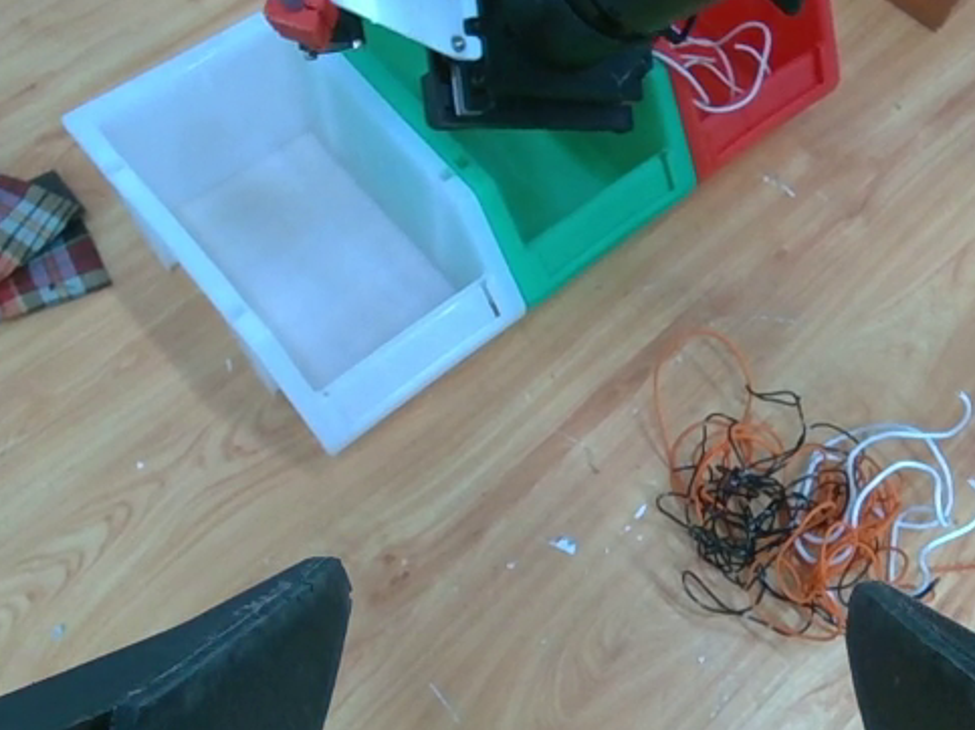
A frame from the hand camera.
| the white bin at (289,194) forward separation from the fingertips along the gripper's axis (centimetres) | 33.1 |
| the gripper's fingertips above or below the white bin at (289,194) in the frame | below |
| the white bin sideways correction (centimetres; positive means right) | -17.1 |
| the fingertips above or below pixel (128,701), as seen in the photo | above |
